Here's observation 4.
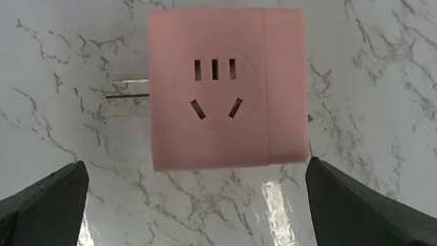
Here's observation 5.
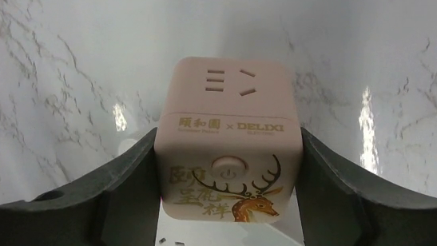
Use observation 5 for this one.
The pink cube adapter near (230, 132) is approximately 5.3 cm in width.
